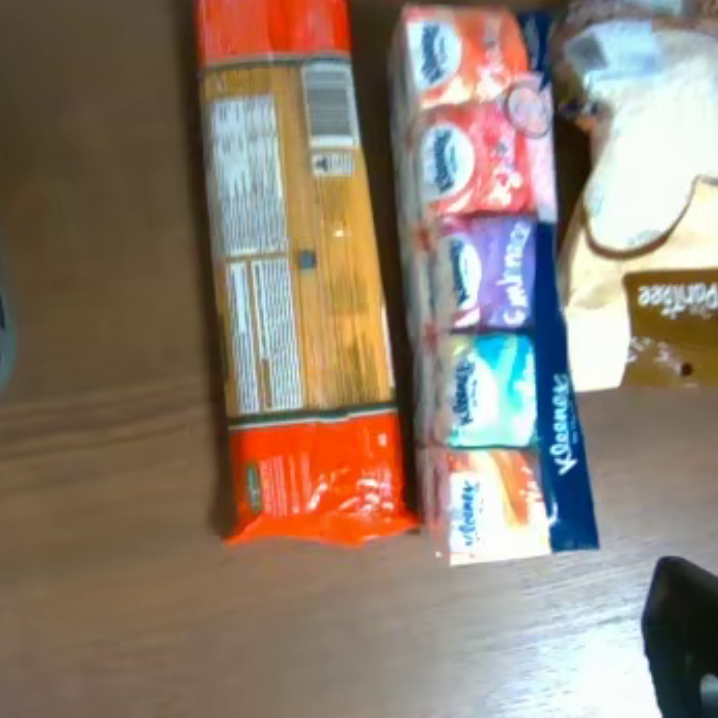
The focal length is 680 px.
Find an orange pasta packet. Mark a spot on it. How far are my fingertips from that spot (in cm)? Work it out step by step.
Where the fingertips would meet: pixel (312, 589), depth ~ 9.5 cm
Orange pasta packet: pixel (312, 409), depth ~ 32.7 cm
Ahead = object depth - fingertip depth = 32.7 - 9.5 = 23.2 cm
Right of the fingertips ~ 0.0 cm
Down from the fingertips ~ -0.2 cm
Distance = sqrt(ahead**2 + right**2 + down**2) = sqrt(23.2**2 + 0.0**2 + (-0.2)**2) = 23.2 cm
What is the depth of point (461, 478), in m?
0.303
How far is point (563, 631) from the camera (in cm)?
35.9
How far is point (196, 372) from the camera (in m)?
0.359
